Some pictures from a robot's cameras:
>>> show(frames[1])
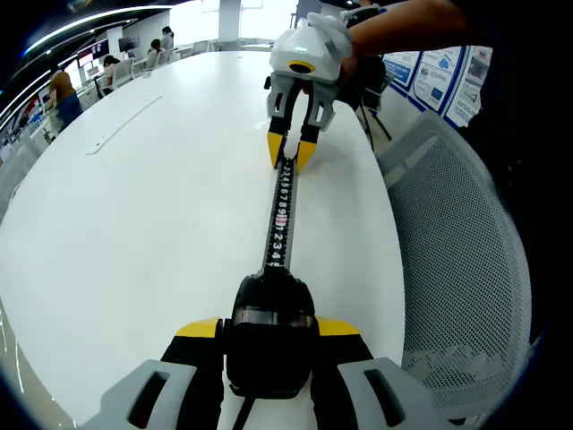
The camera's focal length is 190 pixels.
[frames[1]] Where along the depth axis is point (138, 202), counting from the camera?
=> 20.0 cm.
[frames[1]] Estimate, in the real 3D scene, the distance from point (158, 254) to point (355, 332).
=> 18.9 cm.
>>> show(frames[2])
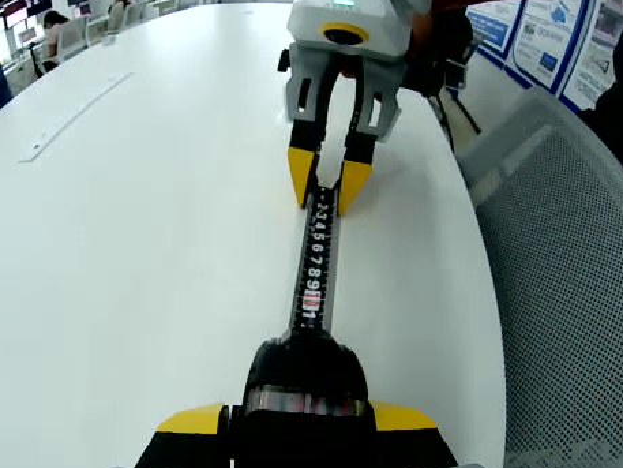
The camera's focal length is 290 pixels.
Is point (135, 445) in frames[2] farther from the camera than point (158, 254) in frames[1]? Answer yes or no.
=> No.
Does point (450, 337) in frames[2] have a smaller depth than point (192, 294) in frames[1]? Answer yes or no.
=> No.
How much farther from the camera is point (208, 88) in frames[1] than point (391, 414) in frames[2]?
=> 35.2 cm.
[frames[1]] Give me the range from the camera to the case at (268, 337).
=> 7.3 cm.
